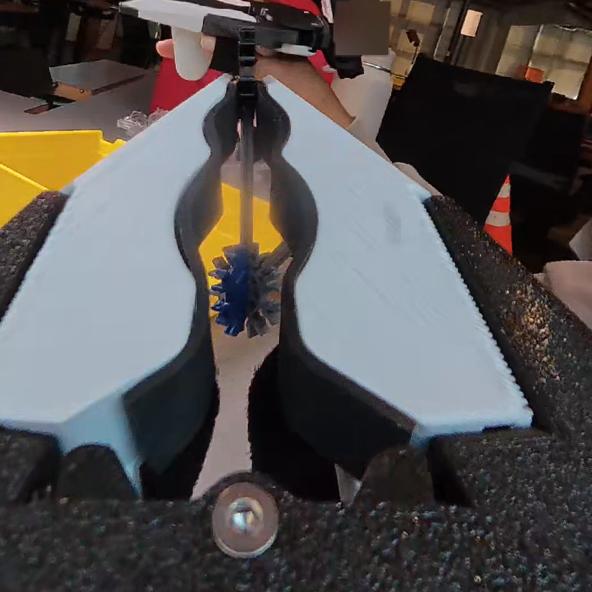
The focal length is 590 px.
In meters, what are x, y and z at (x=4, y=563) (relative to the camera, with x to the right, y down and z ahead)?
(-0.025, 0.021, 0.055)

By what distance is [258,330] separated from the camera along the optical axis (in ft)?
0.49

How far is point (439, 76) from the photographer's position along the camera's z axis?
59.16 inches

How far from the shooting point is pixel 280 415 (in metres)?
0.37

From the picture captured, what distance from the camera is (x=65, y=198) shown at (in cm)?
9.1

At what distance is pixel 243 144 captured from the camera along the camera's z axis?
0.435 ft

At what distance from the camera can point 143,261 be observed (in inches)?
3.31

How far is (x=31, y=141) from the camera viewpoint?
0.62 m

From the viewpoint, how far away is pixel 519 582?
5.7cm

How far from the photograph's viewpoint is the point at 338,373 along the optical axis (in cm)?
7.4
